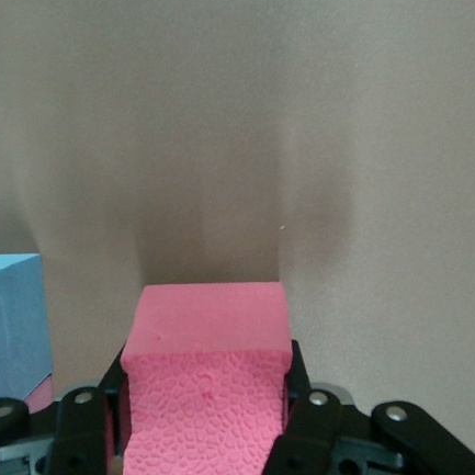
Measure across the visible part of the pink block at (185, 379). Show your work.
Actual size ~ 4.7 cm
Edge pixels: (129, 379), (283, 379)
Size in pixels = 283 - 129 = 154 px
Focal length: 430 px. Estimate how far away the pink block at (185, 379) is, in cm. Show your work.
Distance = focal length * actual size / size in pixels = 430 * 4.7 / 154 = 13.1 cm
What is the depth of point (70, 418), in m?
0.105
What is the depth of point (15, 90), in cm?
18.9
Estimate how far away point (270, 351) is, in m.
0.128
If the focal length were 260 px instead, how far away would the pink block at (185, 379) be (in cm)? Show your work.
Distance = focal length * actual size / size in pixels = 260 * 4.7 / 154 = 7.9 cm
